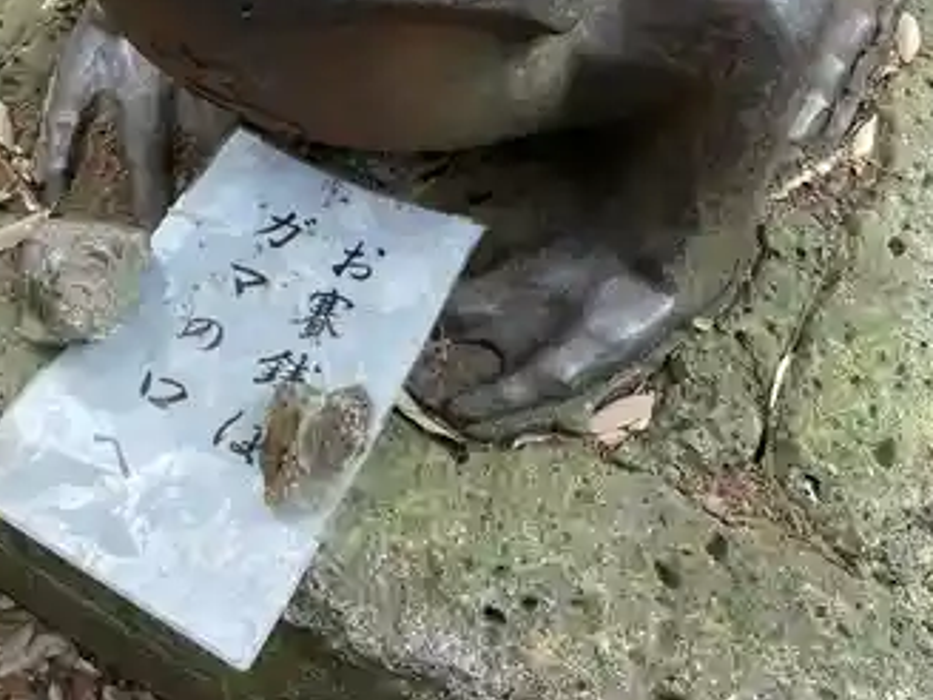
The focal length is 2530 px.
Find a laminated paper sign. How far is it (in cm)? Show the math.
Position in the image: (214, 382)
Edges: (83, 570), (368, 194)
Size in pixels = √((368 − 83)² + (570 − 194)²) = 472 px
Physical size ≈ 22.4 cm
Depth = focal length × physical size / size in pixels = 2530 × 22.4 / 472 = 120.1 cm
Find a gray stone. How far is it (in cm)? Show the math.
Position in the image: (81, 277)
Edges: (35, 337), (129, 229)
Size in pixels = √((129 − 35)² + (337 − 229)²) = 143 px
Physical size ≈ 6.9 cm
Depth = focal length × physical size / size in pixels = 2530 × 6.9 / 143 = 122.1 cm
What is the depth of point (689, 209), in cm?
124.6
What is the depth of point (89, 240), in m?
1.235
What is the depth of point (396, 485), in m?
1.229
